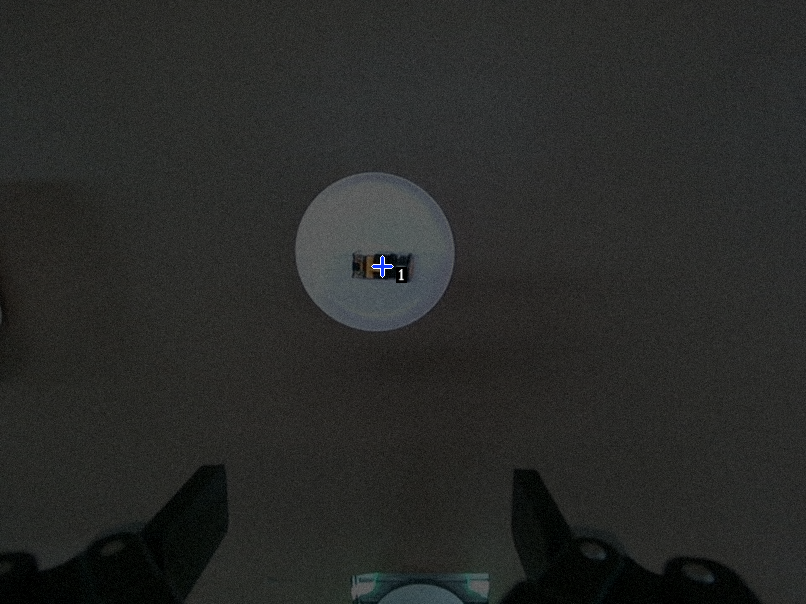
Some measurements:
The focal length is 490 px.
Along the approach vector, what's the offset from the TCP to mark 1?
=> 15.4 inches.
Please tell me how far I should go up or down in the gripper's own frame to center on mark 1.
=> 2.3 inches up.
